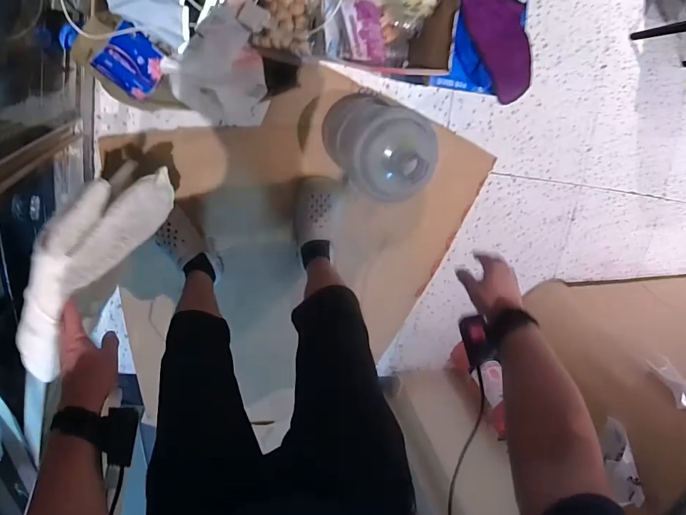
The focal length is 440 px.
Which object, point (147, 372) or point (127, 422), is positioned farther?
point (147, 372)

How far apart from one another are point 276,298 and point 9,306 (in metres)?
0.718

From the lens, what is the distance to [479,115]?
3.722 ft

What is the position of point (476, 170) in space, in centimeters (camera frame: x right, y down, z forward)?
(38.6, -23.9, 120.4)

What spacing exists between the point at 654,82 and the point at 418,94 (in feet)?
3.172

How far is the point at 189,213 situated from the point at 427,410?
93.8 centimetres

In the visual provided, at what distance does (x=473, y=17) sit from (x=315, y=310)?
650mm

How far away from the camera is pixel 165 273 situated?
1.107 meters

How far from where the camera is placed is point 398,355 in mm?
1438

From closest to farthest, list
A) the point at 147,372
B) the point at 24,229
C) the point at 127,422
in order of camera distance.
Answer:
the point at 127,422 < the point at 24,229 < the point at 147,372

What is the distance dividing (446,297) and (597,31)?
3.244 ft

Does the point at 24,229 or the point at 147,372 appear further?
the point at 147,372

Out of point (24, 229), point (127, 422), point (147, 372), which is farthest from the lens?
point (147, 372)

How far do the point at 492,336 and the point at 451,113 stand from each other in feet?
2.443

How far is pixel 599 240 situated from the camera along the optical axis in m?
1.443

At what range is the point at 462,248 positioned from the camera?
1.298 m

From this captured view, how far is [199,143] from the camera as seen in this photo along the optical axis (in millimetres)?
997

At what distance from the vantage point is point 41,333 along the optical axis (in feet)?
1.605

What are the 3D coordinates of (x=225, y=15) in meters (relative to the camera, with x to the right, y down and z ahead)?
(-0.200, -0.429, 0.673)

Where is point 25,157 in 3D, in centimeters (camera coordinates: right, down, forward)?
(-48.2, -14.4, 53.0)

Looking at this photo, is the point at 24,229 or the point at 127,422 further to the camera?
the point at 24,229

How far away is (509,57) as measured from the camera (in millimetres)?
776

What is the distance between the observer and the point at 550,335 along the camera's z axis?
1.321 m
